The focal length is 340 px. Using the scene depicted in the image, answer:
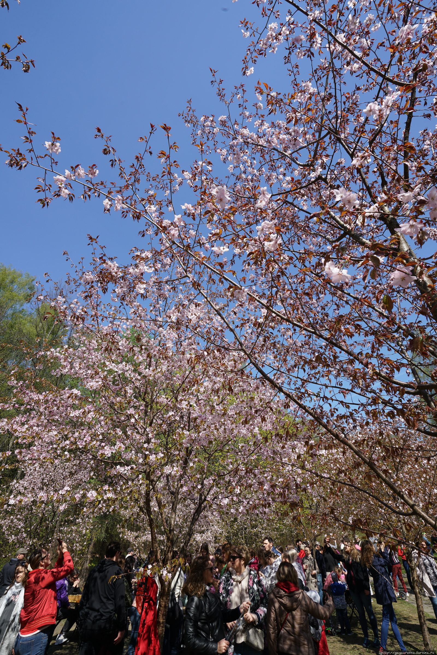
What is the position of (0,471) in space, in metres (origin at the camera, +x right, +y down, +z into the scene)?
(-9.01, 5.95, 13.89)

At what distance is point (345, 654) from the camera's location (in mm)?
6070

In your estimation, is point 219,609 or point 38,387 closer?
point 219,609

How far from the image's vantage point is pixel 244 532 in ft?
65.7

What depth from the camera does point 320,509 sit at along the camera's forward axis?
14.0 m

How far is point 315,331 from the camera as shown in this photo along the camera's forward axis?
2.94 m

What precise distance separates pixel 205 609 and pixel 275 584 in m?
0.77

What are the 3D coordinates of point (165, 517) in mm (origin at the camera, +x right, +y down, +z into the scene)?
(-981, 3506, 6199)

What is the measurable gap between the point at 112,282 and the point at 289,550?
182 inches

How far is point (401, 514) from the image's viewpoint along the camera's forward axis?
2547mm

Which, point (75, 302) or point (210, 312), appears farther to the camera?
point (75, 302)

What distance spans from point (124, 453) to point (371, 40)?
22.7ft

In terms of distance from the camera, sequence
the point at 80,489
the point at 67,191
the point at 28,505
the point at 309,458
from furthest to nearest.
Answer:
the point at 28,505, the point at 80,489, the point at 309,458, the point at 67,191

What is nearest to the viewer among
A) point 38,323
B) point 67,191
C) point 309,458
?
point 67,191

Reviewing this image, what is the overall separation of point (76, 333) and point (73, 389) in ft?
4.84

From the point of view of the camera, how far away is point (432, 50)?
351 centimetres

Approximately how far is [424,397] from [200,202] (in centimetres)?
307

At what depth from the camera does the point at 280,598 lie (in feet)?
10.1

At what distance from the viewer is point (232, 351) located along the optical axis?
6773mm

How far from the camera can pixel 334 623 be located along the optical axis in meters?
8.13

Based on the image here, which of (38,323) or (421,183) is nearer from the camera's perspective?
(421,183)

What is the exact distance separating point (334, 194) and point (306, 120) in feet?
3.51

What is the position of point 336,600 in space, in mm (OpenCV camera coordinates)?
(2599, 6030, 7402)
